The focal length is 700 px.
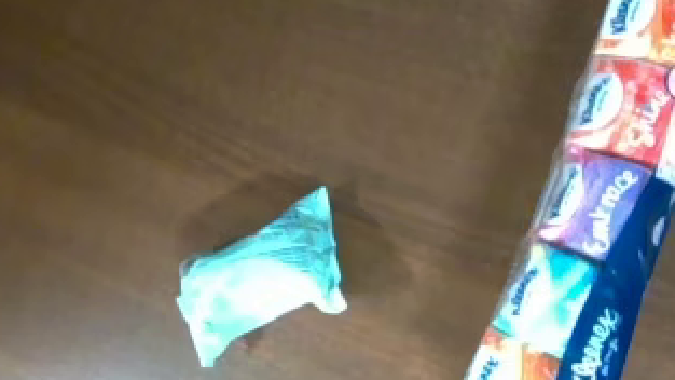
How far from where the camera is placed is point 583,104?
1.267 ft

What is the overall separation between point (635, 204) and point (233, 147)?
0.874ft

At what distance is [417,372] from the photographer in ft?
1.427

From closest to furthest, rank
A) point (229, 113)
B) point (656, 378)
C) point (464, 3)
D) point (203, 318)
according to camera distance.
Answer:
1. point (656, 378)
2. point (203, 318)
3. point (464, 3)
4. point (229, 113)

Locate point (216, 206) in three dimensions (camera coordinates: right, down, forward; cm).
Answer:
(-8.5, 1.2, 49.3)

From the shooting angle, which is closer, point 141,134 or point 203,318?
point 203,318

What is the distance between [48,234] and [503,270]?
33.6cm

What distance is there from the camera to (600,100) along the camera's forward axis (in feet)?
1.247

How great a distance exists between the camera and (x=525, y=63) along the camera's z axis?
17.89 inches

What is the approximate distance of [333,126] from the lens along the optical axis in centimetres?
48.2

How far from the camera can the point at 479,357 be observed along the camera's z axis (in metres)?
0.377

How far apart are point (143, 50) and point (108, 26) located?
40mm

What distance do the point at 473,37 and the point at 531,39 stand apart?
37 millimetres

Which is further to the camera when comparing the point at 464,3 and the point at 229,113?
the point at 229,113

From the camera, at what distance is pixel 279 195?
1.581ft

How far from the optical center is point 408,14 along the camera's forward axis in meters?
0.482

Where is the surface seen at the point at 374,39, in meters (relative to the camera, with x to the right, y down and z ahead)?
(0.025, -0.103, 0.485)

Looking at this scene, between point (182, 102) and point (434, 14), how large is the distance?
192mm

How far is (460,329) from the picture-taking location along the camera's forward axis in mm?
433

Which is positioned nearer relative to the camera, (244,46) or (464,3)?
(464,3)

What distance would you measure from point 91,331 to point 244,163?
166mm

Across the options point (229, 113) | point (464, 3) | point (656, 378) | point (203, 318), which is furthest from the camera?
point (229, 113)

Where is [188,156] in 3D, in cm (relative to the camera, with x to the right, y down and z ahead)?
(-10.8, -2.4, 50.6)
